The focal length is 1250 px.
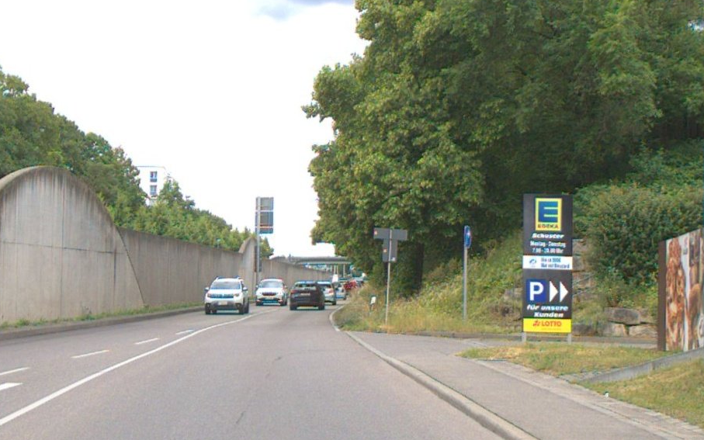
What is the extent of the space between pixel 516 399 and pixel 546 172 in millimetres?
31439

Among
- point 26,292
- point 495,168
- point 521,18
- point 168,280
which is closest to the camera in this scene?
point 26,292

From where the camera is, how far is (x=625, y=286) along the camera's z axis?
34597 mm

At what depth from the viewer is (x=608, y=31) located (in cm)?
3918

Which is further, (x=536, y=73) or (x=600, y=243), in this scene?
(x=536, y=73)

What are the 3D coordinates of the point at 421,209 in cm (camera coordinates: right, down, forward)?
(225, -31, 4179)

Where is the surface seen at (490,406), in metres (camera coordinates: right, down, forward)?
(1.52, 1.97, 13.99)

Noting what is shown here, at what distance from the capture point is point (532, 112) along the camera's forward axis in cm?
4128

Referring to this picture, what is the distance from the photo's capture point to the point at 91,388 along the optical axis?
654 inches

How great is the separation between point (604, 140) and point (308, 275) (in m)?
26.3

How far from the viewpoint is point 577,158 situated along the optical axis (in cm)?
4328

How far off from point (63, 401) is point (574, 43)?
28.4m

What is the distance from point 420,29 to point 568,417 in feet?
105

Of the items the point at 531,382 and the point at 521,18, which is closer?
the point at 531,382

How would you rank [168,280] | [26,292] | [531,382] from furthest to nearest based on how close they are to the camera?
[168,280], [26,292], [531,382]

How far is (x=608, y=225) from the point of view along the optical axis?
1386 inches

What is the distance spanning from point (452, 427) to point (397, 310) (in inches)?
1071

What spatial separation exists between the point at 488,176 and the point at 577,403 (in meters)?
31.0

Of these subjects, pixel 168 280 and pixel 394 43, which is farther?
pixel 168 280

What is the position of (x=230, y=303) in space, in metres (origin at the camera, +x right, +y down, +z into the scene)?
(-5.58, 3.66, 57.47)

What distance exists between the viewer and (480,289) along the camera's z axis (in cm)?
3933

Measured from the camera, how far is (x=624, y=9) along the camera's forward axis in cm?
3941

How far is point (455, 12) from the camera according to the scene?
136ft
